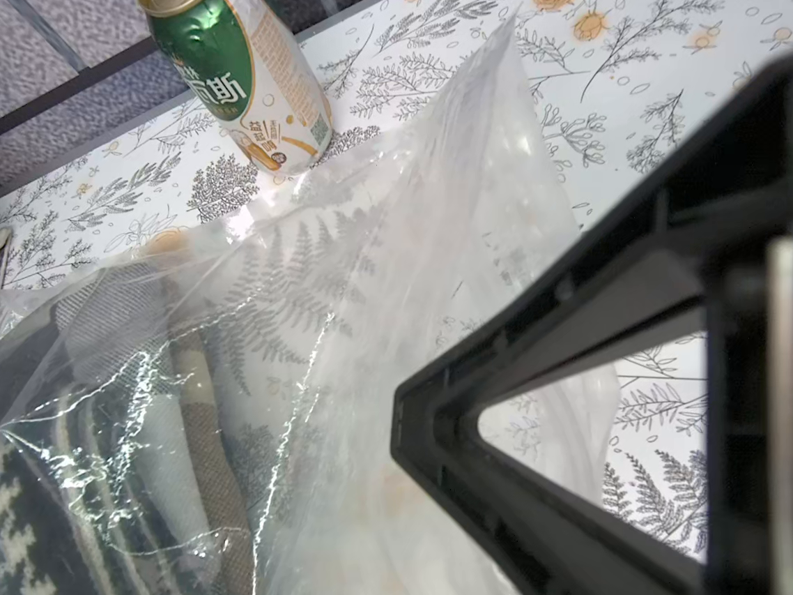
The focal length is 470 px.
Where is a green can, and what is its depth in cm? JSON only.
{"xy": [221, 33], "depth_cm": 23.2}
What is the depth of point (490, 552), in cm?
7.0
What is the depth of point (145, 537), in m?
0.18
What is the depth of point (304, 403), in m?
0.27
